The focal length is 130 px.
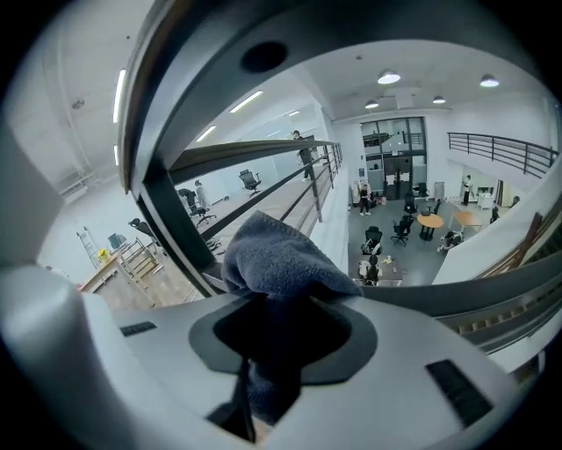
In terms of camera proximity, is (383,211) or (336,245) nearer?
(336,245)

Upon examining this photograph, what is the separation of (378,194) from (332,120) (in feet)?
16.67

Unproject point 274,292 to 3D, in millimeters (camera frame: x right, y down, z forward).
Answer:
(-4, 45, 78)

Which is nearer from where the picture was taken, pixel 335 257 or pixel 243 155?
pixel 243 155

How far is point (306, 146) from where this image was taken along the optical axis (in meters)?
1.19

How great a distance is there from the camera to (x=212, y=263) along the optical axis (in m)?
0.22

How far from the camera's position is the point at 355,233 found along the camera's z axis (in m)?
5.41

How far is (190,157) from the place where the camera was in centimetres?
31.1

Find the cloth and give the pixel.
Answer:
(282, 256)

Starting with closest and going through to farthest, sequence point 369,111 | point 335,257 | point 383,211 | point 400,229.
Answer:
point 335,257, point 400,229, point 369,111, point 383,211

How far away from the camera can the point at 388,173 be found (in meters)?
6.21

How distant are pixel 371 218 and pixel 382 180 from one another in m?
2.67

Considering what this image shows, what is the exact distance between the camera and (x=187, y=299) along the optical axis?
4.015 ft

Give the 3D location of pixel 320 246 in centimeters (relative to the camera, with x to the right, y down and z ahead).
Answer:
(37.8, 24.8, 123.1)

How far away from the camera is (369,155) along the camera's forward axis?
20.686 ft

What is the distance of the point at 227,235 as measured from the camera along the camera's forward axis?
97.55 inches

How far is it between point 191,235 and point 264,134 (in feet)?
18.93

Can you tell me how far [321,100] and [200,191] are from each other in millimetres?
4315
